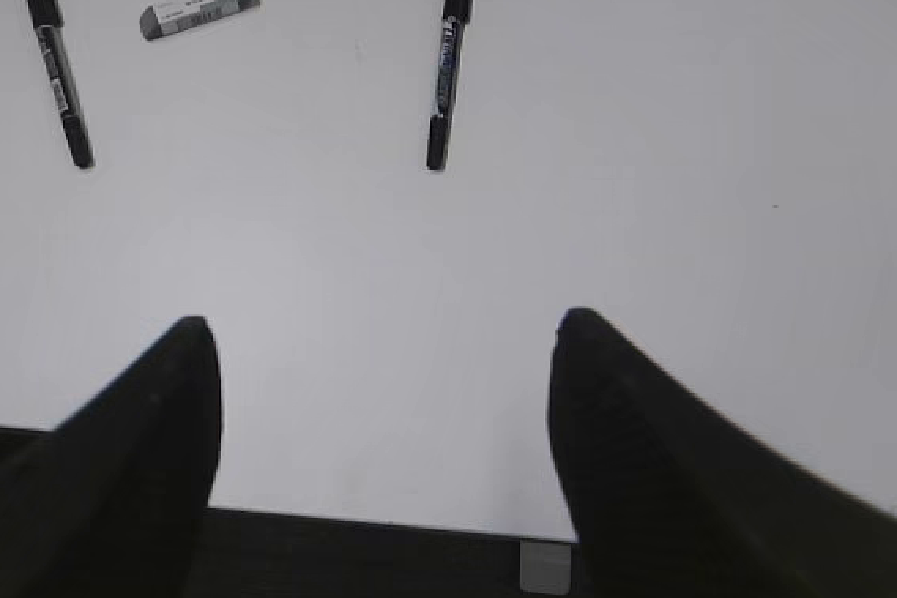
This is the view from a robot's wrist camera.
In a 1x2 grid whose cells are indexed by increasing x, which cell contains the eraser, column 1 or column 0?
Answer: column 0
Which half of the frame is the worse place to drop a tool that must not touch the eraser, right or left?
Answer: left
